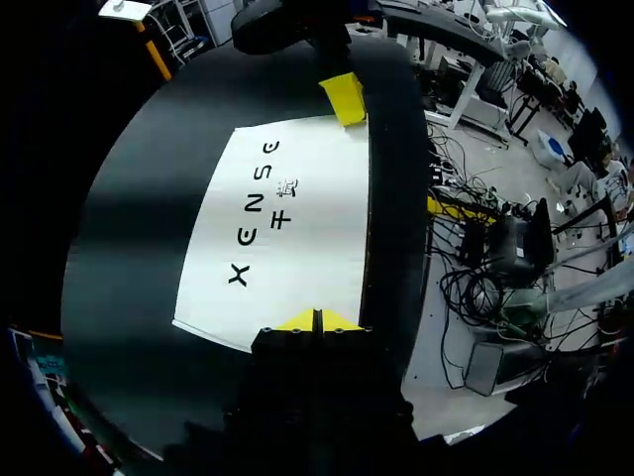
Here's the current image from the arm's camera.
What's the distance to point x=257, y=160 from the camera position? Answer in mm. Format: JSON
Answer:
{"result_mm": 157}
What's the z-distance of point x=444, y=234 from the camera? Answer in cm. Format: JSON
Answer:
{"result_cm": 85.1}
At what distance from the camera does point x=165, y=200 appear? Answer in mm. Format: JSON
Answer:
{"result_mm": 216}
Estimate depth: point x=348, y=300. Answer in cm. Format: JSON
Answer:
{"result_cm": 10.9}
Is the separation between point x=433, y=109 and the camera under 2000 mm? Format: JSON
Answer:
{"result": true}
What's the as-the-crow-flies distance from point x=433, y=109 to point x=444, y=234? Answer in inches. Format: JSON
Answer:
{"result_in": 40.6}
